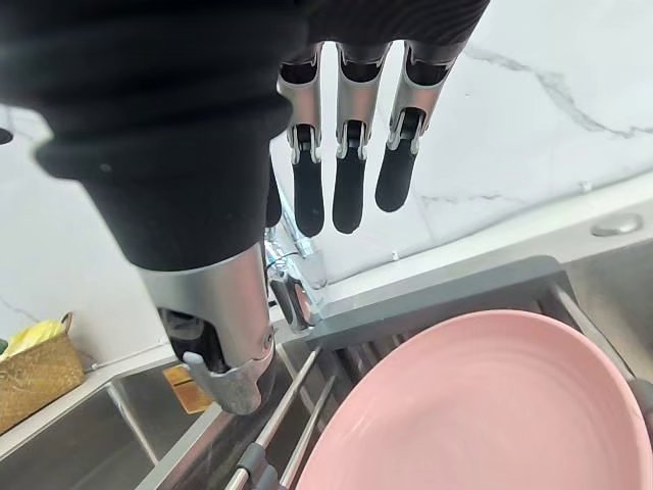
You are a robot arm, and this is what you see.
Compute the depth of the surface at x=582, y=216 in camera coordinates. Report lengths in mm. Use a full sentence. The camera sees the surface at x=582, y=216 at a depth of 307 millimetres.
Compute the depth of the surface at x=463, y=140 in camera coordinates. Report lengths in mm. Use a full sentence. The camera sees the surface at x=463, y=140 at a depth of 375 millimetres.
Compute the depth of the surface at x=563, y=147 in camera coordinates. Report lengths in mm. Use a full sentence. The camera sees the surface at x=563, y=147 at a depth of 322 millimetres.
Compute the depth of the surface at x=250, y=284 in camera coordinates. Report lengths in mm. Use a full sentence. The camera sees the surface at x=250, y=284 at a depth of 69 millimetres.
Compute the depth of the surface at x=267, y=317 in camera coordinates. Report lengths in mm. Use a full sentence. The camera sees the surface at x=267, y=317 at a depth of 80 millimetres.
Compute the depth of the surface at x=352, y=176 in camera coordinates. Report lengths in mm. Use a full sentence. The camera sees the surface at x=352, y=176 at a depth of 153 millimetres.
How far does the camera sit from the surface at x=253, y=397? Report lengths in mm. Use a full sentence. The surface at x=253, y=397 sits 86 millimetres from the camera.
